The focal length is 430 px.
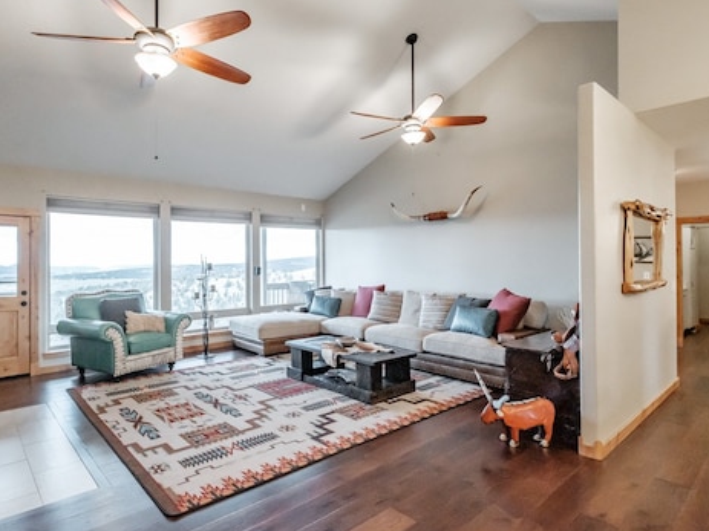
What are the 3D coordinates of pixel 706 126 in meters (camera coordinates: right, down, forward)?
(2.94, -1.17, 3.79)

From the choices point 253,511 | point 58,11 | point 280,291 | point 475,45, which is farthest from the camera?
point 280,291

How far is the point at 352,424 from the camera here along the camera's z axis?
345 cm

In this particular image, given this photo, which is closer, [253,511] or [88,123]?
[253,511]

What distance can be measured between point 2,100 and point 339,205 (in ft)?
16.4

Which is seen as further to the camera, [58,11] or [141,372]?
[141,372]

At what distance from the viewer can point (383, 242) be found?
23.1 ft

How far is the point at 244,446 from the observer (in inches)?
119

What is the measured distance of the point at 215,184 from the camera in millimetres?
6445

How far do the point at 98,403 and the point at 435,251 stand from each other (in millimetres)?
4580

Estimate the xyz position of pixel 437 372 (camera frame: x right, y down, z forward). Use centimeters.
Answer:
(93, 123, 500)

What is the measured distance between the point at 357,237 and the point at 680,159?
441cm

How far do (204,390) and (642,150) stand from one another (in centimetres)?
454

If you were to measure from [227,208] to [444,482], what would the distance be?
5308 mm

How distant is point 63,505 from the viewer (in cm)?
228

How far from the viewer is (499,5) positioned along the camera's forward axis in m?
4.74

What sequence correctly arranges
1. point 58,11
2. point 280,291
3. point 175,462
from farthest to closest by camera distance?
1. point 280,291
2. point 58,11
3. point 175,462

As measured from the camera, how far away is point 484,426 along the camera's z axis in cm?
352

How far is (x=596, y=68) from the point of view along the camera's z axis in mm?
4794

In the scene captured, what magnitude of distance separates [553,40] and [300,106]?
3038 millimetres

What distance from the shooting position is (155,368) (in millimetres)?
5124

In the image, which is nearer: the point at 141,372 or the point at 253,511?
the point at 253,511

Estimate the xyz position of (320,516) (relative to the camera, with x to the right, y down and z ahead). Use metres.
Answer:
(-0.18, 1.32, 2.25)
